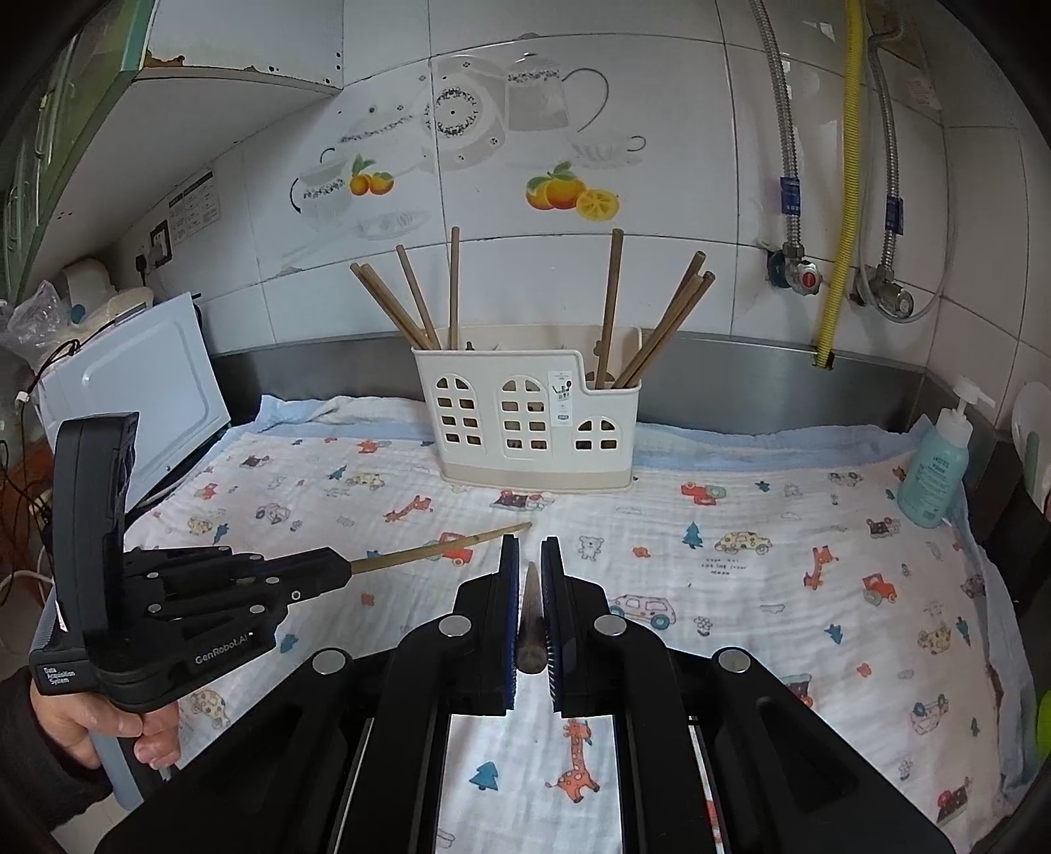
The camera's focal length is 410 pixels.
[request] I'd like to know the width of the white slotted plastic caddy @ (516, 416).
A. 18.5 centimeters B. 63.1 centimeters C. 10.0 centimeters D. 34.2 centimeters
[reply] A
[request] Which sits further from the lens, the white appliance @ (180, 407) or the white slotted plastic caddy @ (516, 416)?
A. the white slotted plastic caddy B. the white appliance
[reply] B
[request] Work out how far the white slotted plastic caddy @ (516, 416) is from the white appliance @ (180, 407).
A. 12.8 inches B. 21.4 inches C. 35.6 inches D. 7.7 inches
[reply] B
